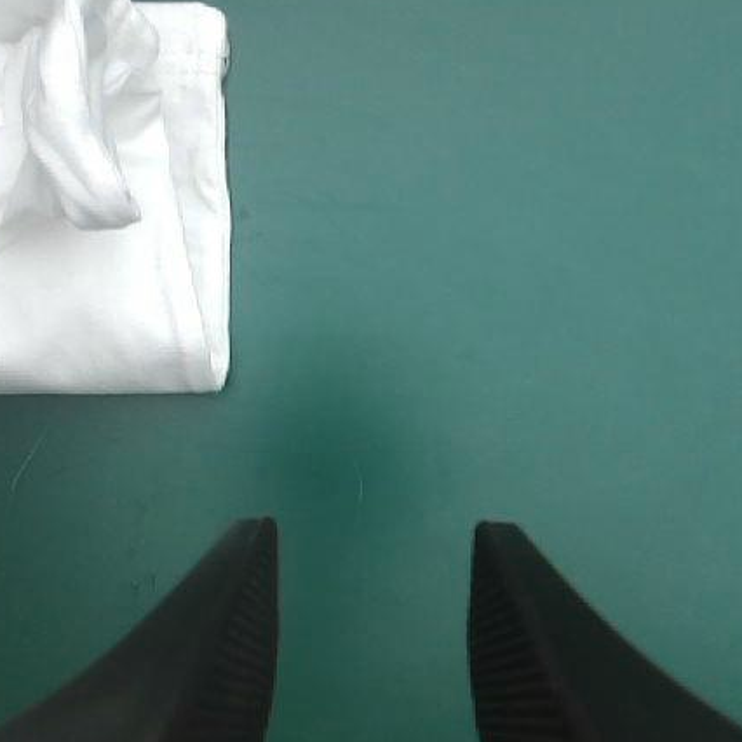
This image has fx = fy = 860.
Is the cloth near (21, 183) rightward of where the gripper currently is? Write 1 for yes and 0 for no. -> 0
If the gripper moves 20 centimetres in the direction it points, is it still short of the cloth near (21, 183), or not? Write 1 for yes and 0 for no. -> 0
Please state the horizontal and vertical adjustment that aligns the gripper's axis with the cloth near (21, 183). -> left: 10.5 centimetres, up: 3.0 centimetres
